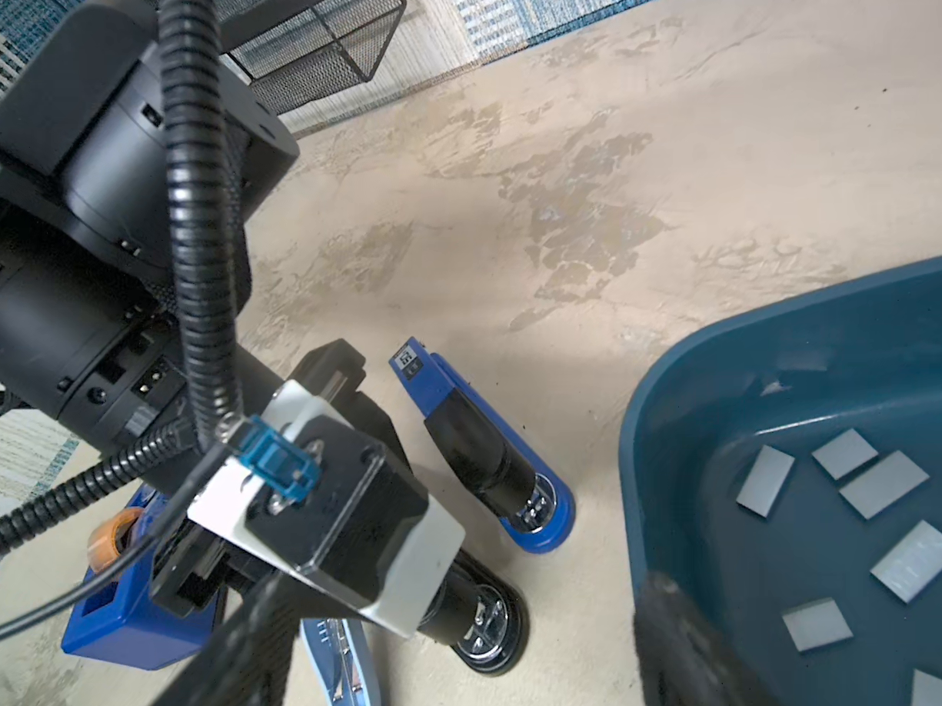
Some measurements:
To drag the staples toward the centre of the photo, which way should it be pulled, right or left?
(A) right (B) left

B

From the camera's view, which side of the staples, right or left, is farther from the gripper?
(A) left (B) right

B

